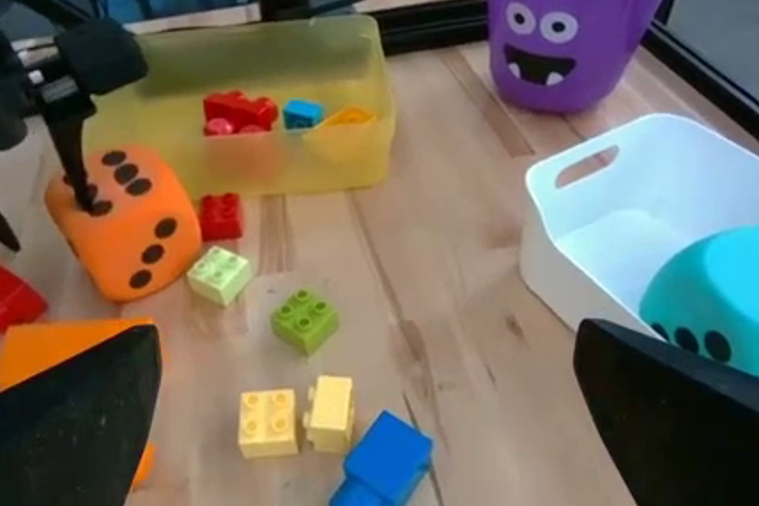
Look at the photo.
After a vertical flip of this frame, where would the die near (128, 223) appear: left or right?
left
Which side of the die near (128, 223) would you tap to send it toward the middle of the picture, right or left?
left
